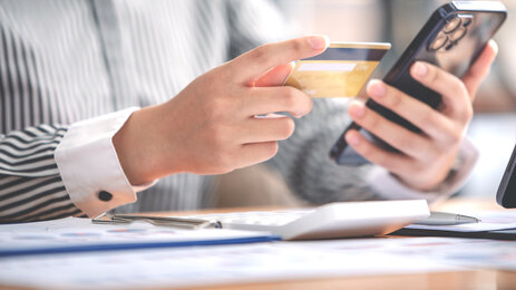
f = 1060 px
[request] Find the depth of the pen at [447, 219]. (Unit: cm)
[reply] About 72.7 cm from the camera.
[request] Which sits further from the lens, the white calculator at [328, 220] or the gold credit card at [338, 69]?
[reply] That would be the gold credit card.
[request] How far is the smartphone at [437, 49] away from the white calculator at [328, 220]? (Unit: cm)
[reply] Around 21.3 cm.
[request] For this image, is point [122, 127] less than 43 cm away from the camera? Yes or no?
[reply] No.
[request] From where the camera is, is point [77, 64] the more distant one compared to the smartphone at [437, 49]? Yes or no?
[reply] Yes.
